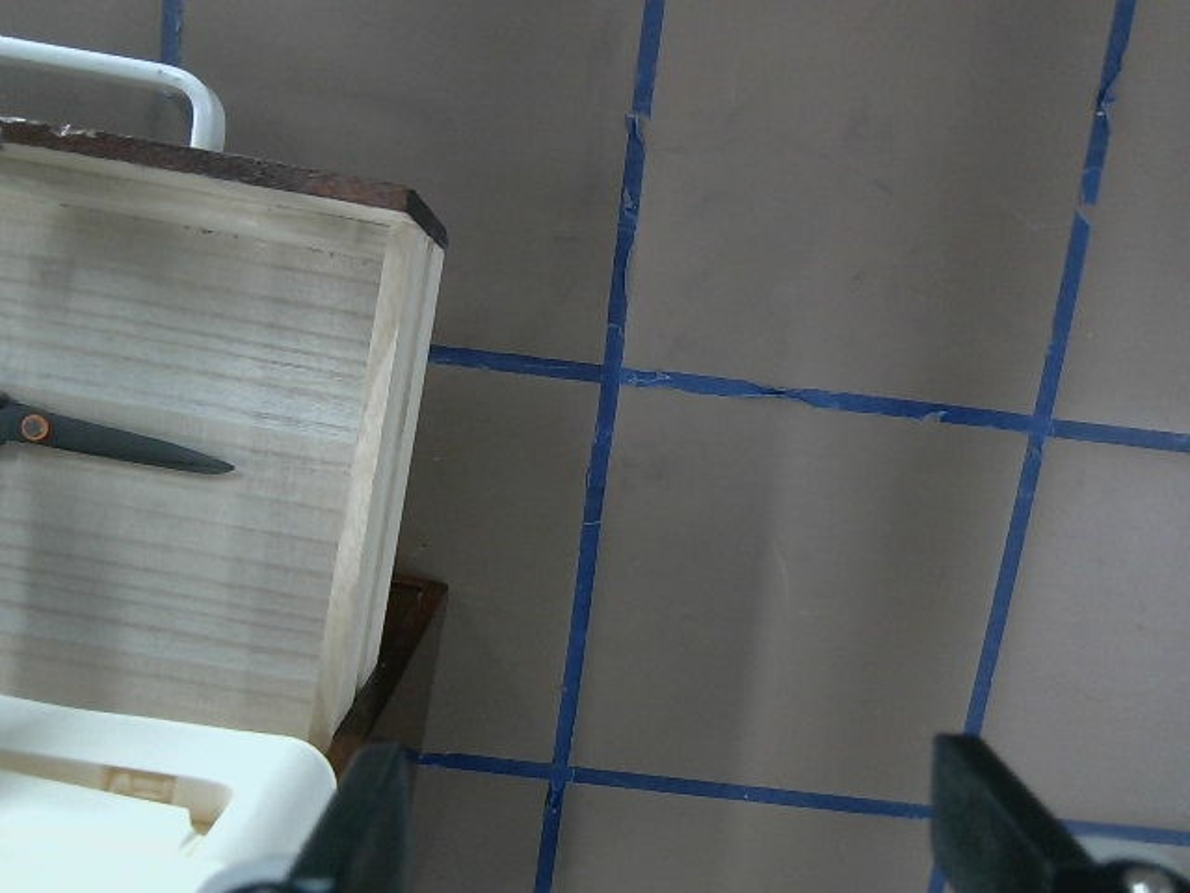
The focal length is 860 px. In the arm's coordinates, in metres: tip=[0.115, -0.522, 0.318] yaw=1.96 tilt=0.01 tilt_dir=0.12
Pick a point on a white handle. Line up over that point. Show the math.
White handle: pixel (209, 129)
Spot straight below the gripper: (623, 481)
Gap right in the picture: about -0.152 m
Gap up in the picture: about 0.159 m
Picture right, in the arm's axes = (cos(yaw), sin(yaw)) = (cos(1.96), sin(1.96)) = (-0.379, 0.925)
Picture up, in the arm's axes = (-sin(yaw), cos(yaw)) = (-0.925, -0.379)
Move = gap right * picture right + gap up * picture up = -0.152 * (-0.379, 0.925) + 0.159 * (-0.925, -0.379) = (-0.089, -0.201) m
New position = tip + move = (0.115, -0.522) + (-0.089, -0.201) = (0.026, -0.723) m
Distance to move = sqrt((-0.089)^2 + (-0.201)^2) = 0.220 m
Lined up already (within 0.02 m)? 0.220 >= 0.02, so no
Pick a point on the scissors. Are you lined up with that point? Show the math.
Scissors: pixel (23, 423)
Spot straight below the gripper: (623, 481)
Gap right in the picture: about -0.246 m
Gap up in the picture: about 0.050 m
Picture right, in the arm's axes = (cos(yaw), sin(yaw)) = (cos(1.96), sin(1.96)) = (-0.379, 0.925)
Picture up, in the arm's axes = (-sin(yaw), cos(yaw)) = (-0.925, -0.379)
Move = gap right * picture right + gap up * picture up = -0.246 * (-0.379, 0.925) + 0.050 * (-0.925, -0.379) = (0.047, -0.246) m
New position = tip + move = (0.115, -0.522) + (0.047, -0.246) = (0.162, -0.768) m
Distance to move = sqrt(0.047^2 + (-0.246)^2) = 0.250 m
Lined up (within 0.02 m)? 0.250 >= 0.02, so no
